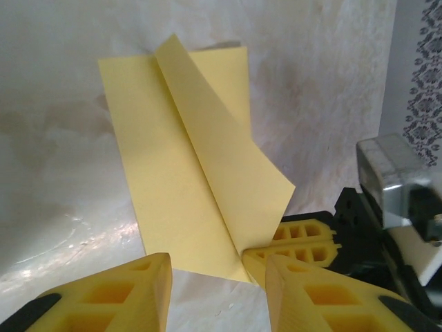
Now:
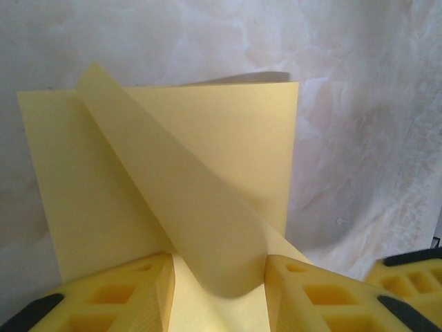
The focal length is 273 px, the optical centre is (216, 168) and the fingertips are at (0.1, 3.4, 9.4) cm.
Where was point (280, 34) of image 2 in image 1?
[230, 21]
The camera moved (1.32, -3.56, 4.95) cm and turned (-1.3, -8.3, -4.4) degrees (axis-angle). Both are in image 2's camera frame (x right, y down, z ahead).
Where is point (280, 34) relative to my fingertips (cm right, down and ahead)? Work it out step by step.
In image 1: (230, 21)
Lens distortion: small
Corrected for the turn = (230, 21) rotated by (1.3, 8.3, 4.4) degrees = (283, 13)
Shift in y = 13 - 34 = -21 px
Pixels from centre = 13 - 168 = -155 px
Depth = (focal length · move down - pixels from centre · move ahead) / shift = (273 · (-3.56) - (-155) · 4.95) / (-21) = (-971.88 - (-767.25)) / (-21) = -204.63 / (-21) = 9.7 cm
Right of the camera = (x - centre x) · depth / focal length = (280 - 216) · 9.7 / 273 = 2.3 cm
Down from the camera = (y - centre y) · depth / focal length = (34 - 168) · 9.7 / 273 = -4.8 cm
Offset = (right, down, depth) - fingertips = (2.3, -4.8, 9.7) - (0.1, 3.4, 9.4) = (2.2, -8.2, 0.3) cm
Between the fingers? no
